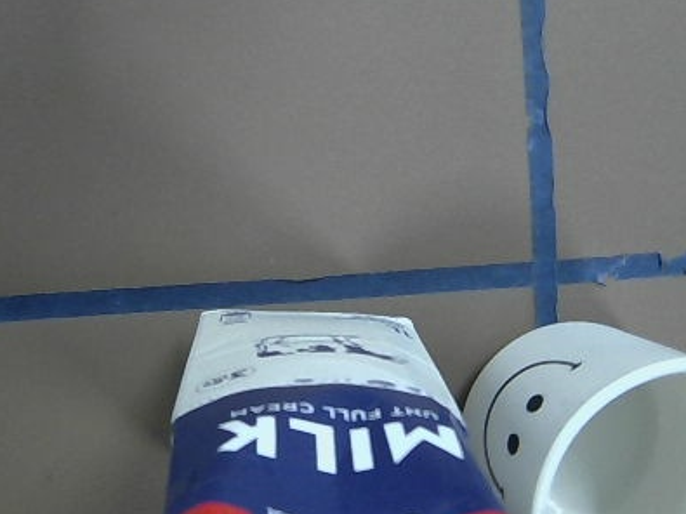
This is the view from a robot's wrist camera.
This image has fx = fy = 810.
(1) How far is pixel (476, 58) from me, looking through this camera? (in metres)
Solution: 0.314m
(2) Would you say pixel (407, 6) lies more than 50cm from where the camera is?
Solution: No
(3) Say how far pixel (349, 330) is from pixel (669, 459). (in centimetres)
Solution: 14.3cm
